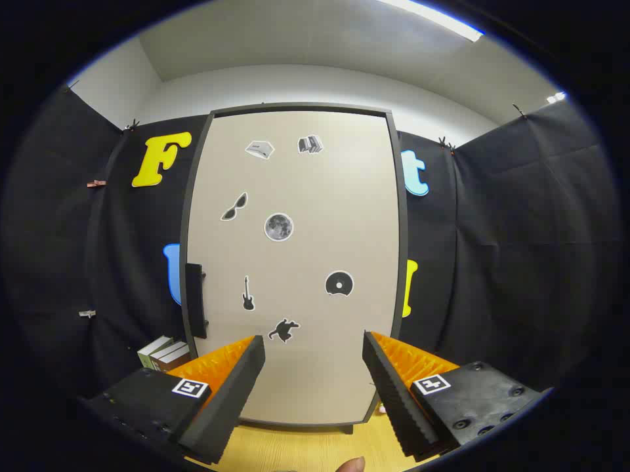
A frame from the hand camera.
what depth is the dark animal-shaped sticker at (284,329) at
Options: 12.5 inches | 8.2 inches
-> 12.5 inches
Depth reading at the tall beige cabinet door at (308,262)?
Options: 23.9 inches | 12.7 inches
-> 12.7 inches
the depth at the guitar sticker at (246,296)?
Options: 6.4 inches | 12.6 inches | 17.7 inches | 9.0 inches
-> 12.6 inches
How far does the camera sit from the disc sticker at (338,284)?
Options: 21.3 inches | 12.6 inches
-> 12.6 inches
